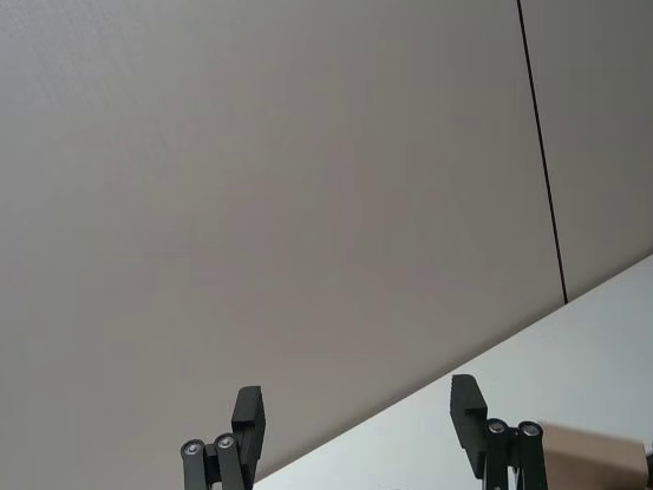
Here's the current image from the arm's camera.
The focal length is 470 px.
does the surface at (557, 279) sit closer to the lens than the surface at (77, 332) does
True or false?
Answer: false
I'm trying to figure out how much farther back the surface at (176, 393) is than the surface at (69, 211). Any idea (centimeters)?
Answer: 5.8 centimeters
Could you estimate how far the surface at (95, 116) is from the camera (centimeters)?
Answer: 33.4 centimeters
How far away does the surface at (335, 373) sit from the point where this was shot (centimeters)?
Answer: 46.0 centimeters
Distance of the surface at (57, 397) from the lens (centimeters)?
Answer: 35.7 centimeters
